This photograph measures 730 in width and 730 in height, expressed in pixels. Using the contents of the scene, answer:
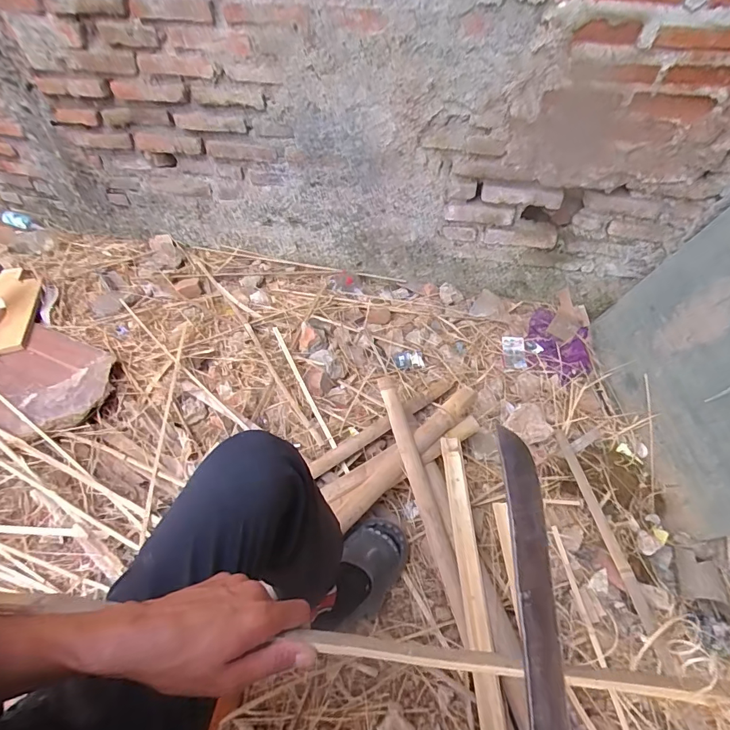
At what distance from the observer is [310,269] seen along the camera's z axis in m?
1.443

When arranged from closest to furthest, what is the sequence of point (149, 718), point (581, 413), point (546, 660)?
point (546, 660) → point (149, 718) → point (581, 413)

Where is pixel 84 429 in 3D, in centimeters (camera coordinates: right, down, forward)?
(-66.1, 15.2, 99.6)

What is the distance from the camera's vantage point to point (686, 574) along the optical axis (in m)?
0.848

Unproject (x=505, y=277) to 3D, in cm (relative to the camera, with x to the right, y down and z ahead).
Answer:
(45.1, -28.1, 135.8)

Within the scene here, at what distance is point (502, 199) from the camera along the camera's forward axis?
3.938 feet

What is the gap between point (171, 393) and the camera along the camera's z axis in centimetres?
109.7

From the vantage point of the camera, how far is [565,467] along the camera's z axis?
3.354 feet

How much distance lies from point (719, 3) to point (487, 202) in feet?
1.857

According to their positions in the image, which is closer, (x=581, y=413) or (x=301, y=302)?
(x=581, y=413)

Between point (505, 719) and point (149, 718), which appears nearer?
point (149, 718)

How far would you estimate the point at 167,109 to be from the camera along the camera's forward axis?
1.177 meters

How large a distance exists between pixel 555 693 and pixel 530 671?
21mm

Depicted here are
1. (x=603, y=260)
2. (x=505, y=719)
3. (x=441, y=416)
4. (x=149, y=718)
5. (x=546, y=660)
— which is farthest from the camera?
(x=603, y=260)

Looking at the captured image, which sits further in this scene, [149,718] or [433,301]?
[433,301]

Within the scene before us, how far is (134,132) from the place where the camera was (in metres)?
1.235

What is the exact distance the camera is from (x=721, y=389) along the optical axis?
900 mm

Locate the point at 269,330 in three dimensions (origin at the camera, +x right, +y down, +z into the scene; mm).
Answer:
(-276, -101, 1229)

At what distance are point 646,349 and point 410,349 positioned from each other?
61.9cm

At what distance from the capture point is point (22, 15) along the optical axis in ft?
3.357

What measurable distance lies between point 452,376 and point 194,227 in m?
0.992

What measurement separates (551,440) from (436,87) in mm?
909

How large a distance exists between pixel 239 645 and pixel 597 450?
1002 mm
